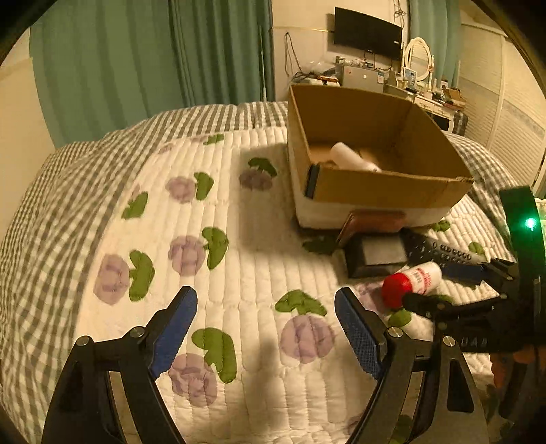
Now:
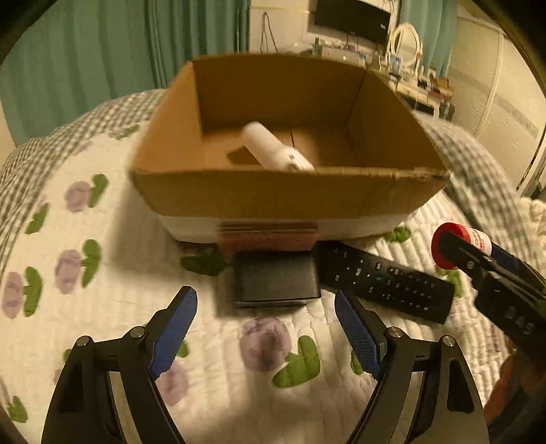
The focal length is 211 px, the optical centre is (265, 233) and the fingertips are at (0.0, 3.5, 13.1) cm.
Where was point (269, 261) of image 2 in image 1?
[377, 238]
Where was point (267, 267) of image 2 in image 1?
[376, 242]
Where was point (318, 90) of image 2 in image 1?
[377, 118]
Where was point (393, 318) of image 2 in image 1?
[448, 281]
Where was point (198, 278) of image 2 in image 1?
[318, 256]
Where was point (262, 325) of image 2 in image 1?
[371, 288]
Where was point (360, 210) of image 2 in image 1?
[426, 203]
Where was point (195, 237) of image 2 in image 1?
[323, 222]
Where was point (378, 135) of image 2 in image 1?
[423, 153]
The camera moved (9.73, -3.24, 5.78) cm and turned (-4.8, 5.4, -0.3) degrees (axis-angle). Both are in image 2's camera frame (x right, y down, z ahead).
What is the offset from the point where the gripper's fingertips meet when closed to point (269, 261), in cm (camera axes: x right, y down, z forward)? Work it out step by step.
Match in image 1: (377, 238)
Lens distortion: too large to triangulate
Depth by eye ≈ 15.6 cm
Right of the camera = (x - centre x) * depth / focal length = (269 - 265) * 15.6 / 211 = 0.3 cm
Down from the camera = (y - centre y) * depth / focal length = (261 - 233) * 15.6 / 211 = 2.1 cm
From the fingertips = (right, down, depth) - fingertips = (0.3, 2.1, 15.6) - (0.0, 3.5, 13.1) = (0.3, -1.4, 2.5) cm
Between the fingers? no
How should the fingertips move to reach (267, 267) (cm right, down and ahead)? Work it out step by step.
Match in image 1: (376, 242)
Lens distortion: too large to triangulate
Depth by eye ≈ 15.4 cm
Right of the camera = (x - centre x) * depth / focal length = (267 - 265) * 15.4 / 211 = 0.1 cm
Down from the camera = (y - centre y) * depth / focal length = (267 - 233) * 15.4 / 211 = 2.5 cm
From the fingertips = (right, down, depth) - fingertips = (0.1, 2.5, 15.4) - (0.0, 3.5, 13.1) = (0.1, -1.0, 2.3) cm
Between the fingers? no
